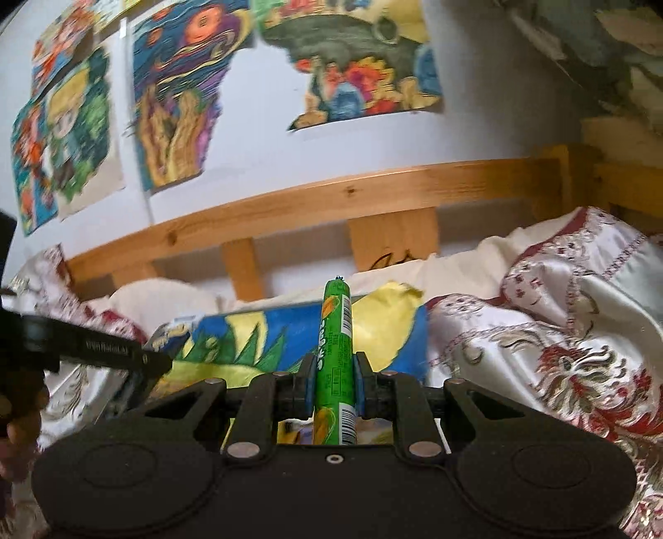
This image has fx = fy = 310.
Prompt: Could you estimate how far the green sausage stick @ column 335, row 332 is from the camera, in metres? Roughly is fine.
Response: Estimated at 0.14 m.

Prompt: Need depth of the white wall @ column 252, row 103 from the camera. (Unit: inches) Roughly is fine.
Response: Its depth is about 16 in.

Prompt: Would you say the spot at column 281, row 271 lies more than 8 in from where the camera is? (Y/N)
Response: Y.

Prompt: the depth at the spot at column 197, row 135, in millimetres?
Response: Approximately 435 mm.

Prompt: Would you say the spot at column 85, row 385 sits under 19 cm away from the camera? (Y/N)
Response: N.

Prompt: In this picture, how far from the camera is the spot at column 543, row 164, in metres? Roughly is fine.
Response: The camera is 0.34 m from the spot at column 543, row 164.

